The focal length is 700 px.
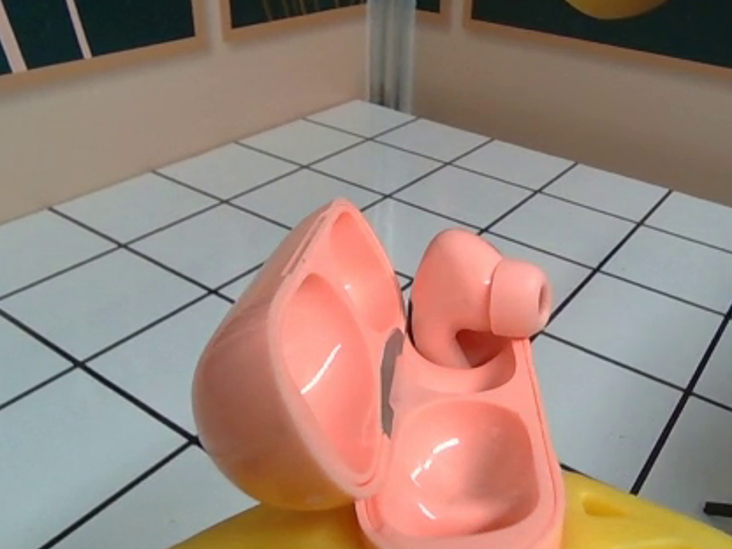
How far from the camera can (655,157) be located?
0.708 m

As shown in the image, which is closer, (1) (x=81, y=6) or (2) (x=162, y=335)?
(2) (x=162, y=335)

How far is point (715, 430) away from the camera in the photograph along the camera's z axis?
37.2cm

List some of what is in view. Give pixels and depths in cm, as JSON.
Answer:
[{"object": "open pink charging case", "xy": [410, 467], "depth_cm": 7.7}]

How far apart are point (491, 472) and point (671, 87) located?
0.697m

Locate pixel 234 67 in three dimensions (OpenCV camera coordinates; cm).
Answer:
(-12.9, -20.5, 70.1)

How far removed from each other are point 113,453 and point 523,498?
13.13 inches

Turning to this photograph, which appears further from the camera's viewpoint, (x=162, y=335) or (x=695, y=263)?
(x=695, y=263)

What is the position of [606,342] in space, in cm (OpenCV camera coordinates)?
(15.7, 4.4, 44.3)

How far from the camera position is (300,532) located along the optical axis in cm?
7.2

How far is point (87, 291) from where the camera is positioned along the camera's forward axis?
49.3 cm

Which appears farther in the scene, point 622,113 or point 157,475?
point 622,113

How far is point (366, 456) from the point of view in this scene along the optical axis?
0.072 meters

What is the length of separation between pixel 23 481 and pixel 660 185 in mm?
630

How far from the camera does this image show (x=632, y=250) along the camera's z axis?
21.54 inches

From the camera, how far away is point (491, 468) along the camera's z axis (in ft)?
0.256

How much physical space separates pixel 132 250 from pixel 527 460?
1.652ft

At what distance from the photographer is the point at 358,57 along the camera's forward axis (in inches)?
33.16
